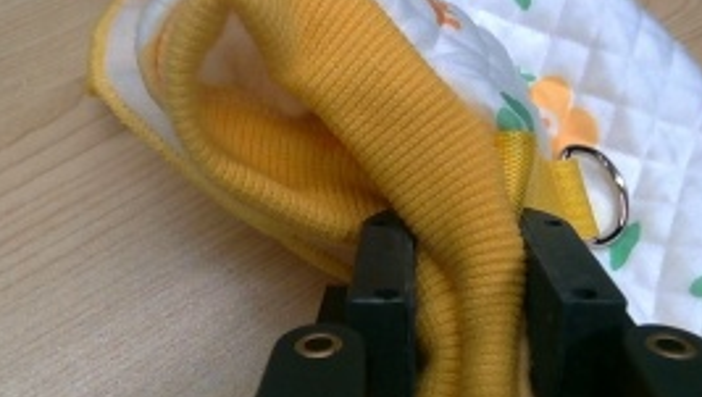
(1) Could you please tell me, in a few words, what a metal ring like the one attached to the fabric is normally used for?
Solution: Attaching a clip or strap
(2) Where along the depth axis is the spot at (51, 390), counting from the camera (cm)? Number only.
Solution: 13.2
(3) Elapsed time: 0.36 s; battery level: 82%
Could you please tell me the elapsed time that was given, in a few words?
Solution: 0.36 s
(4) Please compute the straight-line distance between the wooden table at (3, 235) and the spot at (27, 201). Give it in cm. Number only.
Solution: 1.0
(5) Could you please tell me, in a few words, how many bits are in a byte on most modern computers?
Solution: Eight bits
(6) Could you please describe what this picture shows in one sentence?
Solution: A black gripper is pinching the yellow ribbed trim of a white quilted fabric item with a floral print, which lies on a wood-grain surface.
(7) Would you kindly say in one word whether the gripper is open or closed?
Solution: Closed
